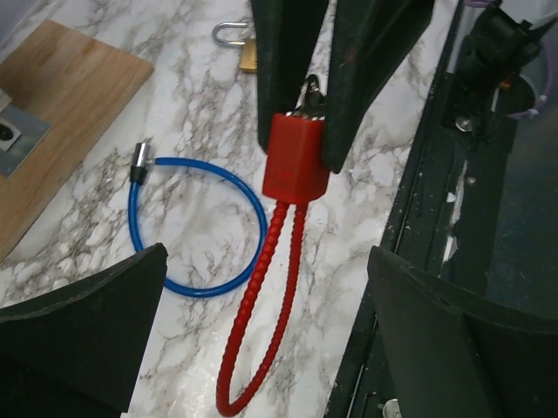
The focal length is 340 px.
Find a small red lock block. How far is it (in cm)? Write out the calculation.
Pixel: (295, 178)
Endpoints: (292, 203), (305, 118)
Size in the image = √((305 - 292)² + (203 - 118)²) = 86 px
Real size ≈ 2.9 cm
Depth = focal length × real size / size in the image = 340 × 2.9 / 86 = 11.5 cm
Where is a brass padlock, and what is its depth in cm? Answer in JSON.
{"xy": [248, 57], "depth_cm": 56.5}
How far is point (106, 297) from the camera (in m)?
0.101
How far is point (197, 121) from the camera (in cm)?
53.7
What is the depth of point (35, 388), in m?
0.073
